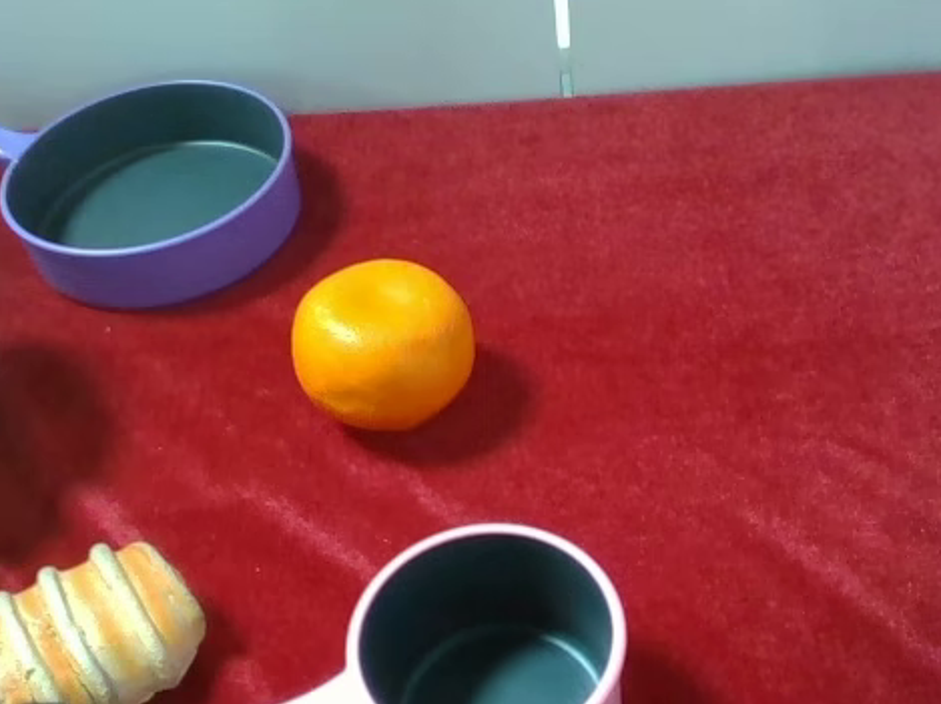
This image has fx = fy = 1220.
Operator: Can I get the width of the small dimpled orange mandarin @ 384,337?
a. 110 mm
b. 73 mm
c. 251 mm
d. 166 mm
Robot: b.
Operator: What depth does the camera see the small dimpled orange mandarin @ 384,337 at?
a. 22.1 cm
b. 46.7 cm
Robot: b.
